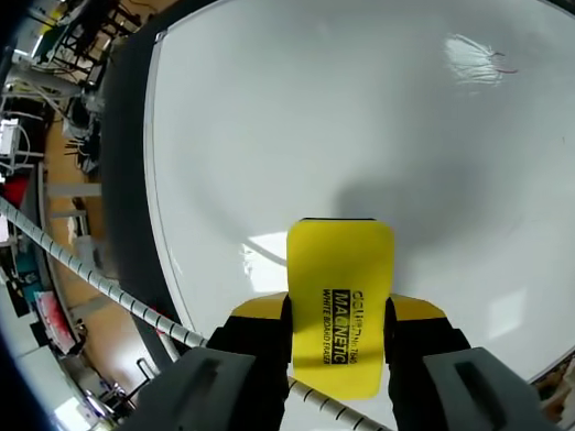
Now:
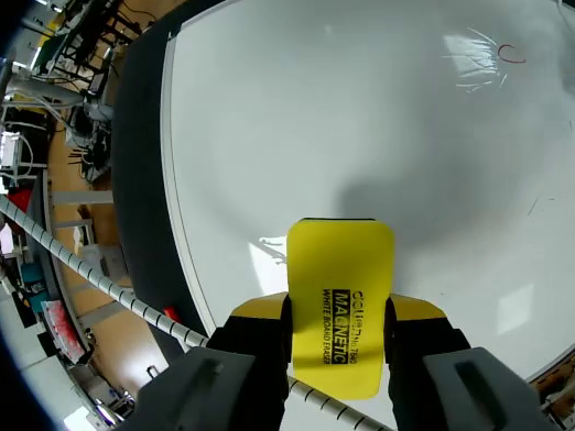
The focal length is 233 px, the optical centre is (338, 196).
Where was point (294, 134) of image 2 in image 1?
[279, 136]
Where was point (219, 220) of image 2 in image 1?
[201, 219]
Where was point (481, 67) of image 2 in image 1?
[482, 75]
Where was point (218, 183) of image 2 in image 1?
[202, 181]
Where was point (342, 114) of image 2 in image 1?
[329, 118]
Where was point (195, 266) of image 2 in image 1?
[177, 264]
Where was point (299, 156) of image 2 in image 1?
[282, 159]
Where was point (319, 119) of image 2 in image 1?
[306, 121]
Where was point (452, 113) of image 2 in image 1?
[446, 122]
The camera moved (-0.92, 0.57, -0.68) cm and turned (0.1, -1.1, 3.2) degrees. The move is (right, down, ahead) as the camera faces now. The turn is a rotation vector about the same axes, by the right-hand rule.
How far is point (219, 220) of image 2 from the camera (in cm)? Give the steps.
Match in image 1: (201, 219)
Lens distortion: too large to triangulate
Estimated depth ≈ 18.4 cm
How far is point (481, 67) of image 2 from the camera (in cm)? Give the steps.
Match in image 1: (482, 75)
Lens distortion: too large to triangulate
Estimated depth ≈ 16.6 cm
